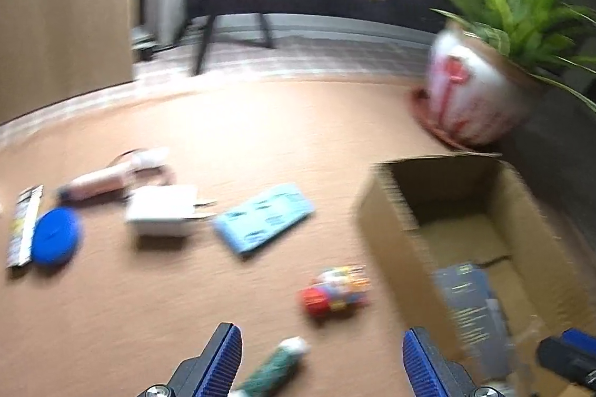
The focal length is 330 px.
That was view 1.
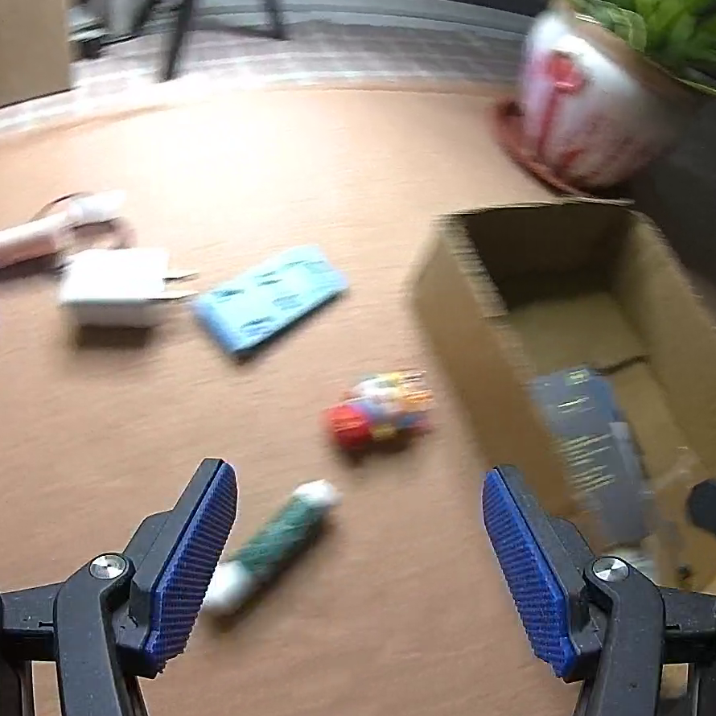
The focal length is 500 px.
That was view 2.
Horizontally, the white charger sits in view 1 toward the left.
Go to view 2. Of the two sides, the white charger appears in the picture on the left.
